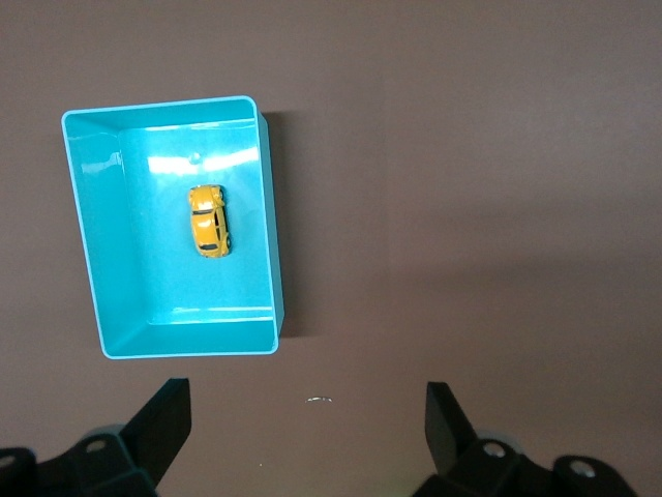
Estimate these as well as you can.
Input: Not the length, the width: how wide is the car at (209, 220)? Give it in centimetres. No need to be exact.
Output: The physical width of the car at (209, 220) comes out to 5 centimetres.
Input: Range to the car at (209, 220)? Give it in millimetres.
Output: In camera coordinates, the car at (209, 220) has a depth of 559 millimetres.
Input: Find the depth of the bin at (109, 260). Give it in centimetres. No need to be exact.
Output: In this image, the depth of the bin at (109, 260) is roughly 55 centimetres.
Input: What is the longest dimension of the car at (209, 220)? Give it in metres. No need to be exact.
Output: The estimate for the length of the car at (209, 220) is 0.10 metres.
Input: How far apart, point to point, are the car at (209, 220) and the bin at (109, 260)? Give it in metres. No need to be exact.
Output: The real-world distance between the car at (209, 220) and the bin at (109, 260) is approximately 0.15 metres.
